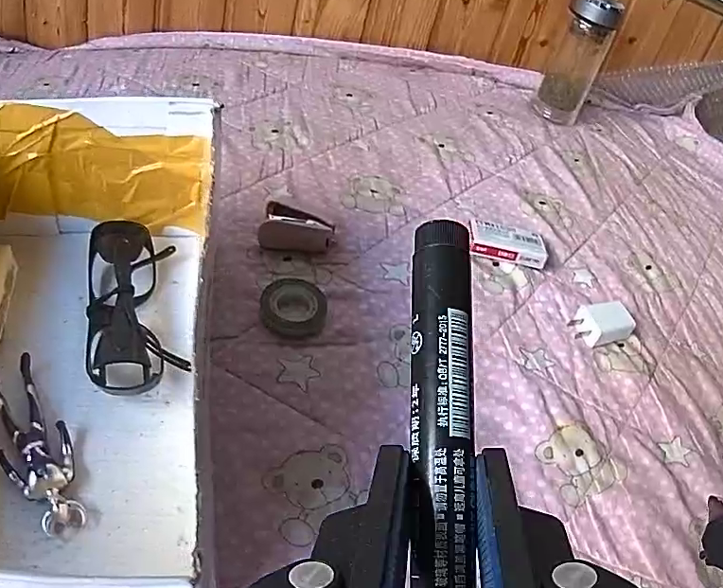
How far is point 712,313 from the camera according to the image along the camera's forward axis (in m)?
0.502

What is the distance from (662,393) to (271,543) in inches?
12.52

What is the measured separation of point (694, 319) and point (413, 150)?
0.332m

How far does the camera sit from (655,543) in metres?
0.322

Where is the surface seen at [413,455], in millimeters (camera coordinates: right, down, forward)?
(10, 32, 113)

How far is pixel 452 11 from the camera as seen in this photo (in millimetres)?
705

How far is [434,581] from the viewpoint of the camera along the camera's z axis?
0.100 m

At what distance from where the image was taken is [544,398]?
395 mm

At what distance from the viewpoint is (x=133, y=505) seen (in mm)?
293

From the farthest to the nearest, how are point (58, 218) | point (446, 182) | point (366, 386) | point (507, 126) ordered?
point (507, 126)
point (446, 182)
point (58, 218)
point (366, 386)

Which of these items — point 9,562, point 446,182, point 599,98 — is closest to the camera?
point 9,562

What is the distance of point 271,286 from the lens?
415mm

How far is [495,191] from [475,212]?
0.155ft

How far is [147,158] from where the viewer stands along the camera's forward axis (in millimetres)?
388

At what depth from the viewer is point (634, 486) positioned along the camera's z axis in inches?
13.88

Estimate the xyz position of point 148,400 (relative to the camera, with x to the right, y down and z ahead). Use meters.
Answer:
(-0.134, 0.064, 0.340)

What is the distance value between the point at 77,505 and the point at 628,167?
700mm

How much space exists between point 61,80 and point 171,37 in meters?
0.157

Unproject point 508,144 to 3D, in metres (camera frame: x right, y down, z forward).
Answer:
(0.167, -0.175, 0.644)

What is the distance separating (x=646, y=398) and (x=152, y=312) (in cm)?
37.3

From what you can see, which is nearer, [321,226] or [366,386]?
[366,386]

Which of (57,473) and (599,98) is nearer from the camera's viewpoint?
(57,473)

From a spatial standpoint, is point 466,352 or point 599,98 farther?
point 599,98
